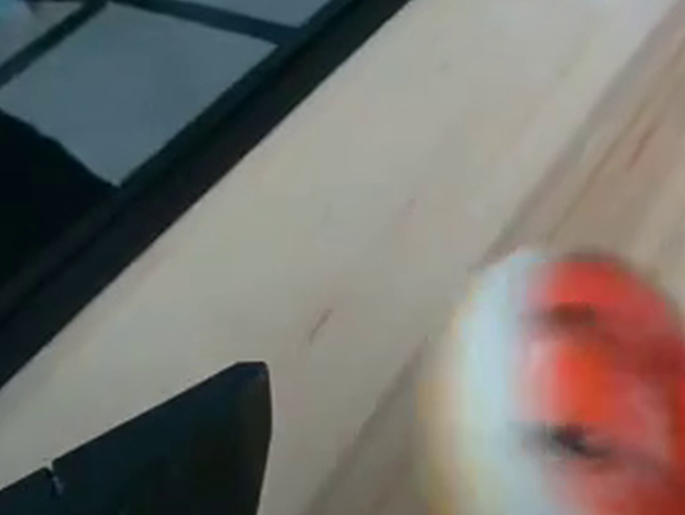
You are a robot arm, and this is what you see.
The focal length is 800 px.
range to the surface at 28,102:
74 inches
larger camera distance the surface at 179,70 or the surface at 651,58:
The surface at 179,70
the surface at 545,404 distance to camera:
4 inches
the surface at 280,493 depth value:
5 inches
